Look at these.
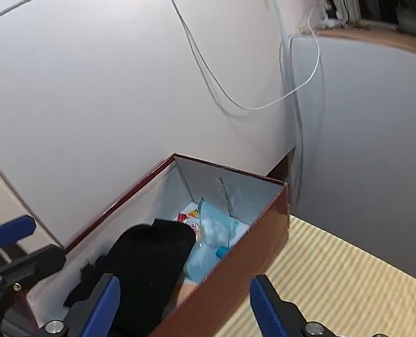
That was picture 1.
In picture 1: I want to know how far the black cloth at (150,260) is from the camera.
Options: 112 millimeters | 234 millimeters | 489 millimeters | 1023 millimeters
234 millimeters
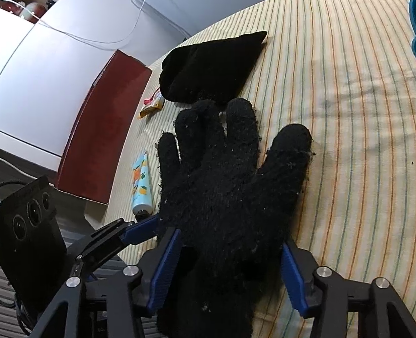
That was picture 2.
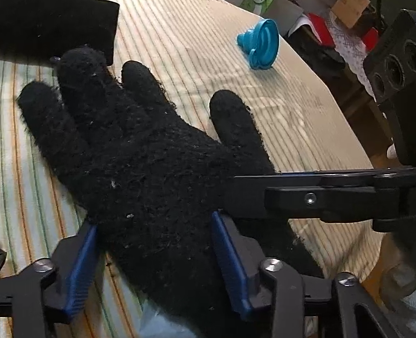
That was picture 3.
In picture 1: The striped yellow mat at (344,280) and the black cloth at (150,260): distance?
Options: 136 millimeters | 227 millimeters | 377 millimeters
227 millimeters
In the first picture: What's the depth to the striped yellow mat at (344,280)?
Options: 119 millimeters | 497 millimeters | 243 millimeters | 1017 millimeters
243 millimeters
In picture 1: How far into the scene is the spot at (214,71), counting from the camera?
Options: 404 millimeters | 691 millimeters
404 millimeters
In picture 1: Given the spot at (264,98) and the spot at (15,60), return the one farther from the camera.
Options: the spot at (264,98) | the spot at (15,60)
the spot at (264,98)
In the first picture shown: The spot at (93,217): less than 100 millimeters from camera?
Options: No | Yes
No
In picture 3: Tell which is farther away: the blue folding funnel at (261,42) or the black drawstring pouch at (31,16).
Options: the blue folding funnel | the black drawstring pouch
the blue folding funnel
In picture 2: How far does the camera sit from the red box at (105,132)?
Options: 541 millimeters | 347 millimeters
347 millimeters
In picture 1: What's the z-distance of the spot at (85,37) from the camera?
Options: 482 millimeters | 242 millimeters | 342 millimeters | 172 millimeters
242 millimeters
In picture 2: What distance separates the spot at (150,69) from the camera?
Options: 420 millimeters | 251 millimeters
420 millimeters
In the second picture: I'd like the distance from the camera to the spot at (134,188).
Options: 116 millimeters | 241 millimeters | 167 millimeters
241 millimeters
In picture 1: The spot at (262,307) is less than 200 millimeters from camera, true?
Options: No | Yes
Yes
